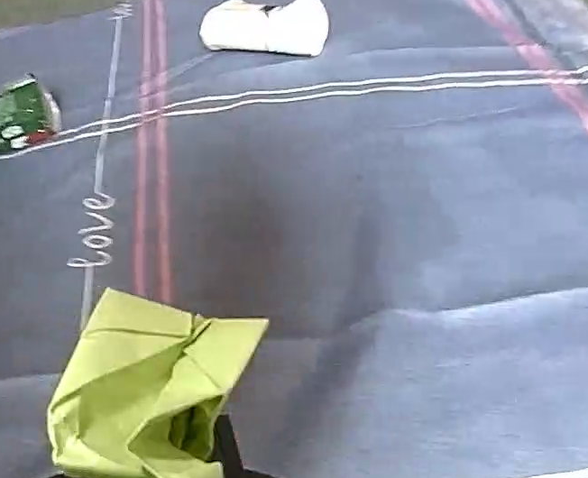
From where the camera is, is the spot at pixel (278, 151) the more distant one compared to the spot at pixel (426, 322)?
Yes
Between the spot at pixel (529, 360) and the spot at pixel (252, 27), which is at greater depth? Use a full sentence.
In this photo, of the spot at pixel (529, 360) and the spot at pixel (252, 27), the more distant one is the spot at pixel (252, 27).
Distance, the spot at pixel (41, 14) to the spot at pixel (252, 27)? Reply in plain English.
Straight-line distance, the spot at pixel (41, 14) to the spot at pixel (252, 27): 35.1 cm.
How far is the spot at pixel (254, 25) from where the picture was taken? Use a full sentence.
The spot at pixel (254, 25) appears at a camera distance of 43.0 cm.
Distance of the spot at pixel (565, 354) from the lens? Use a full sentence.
Seen from the camera, the spot at pixel (565, 354) lies at a depth of 25.2 cm.
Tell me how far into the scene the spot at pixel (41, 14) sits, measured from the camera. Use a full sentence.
The distance from the camera to the spot at pixel (41, 14) comes out to 61.2 cm.
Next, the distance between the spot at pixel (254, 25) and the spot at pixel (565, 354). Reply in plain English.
Straight-line distance, the spot at pixel (254, 25) to the spot at pixel (565, 354): 33.1 cm.
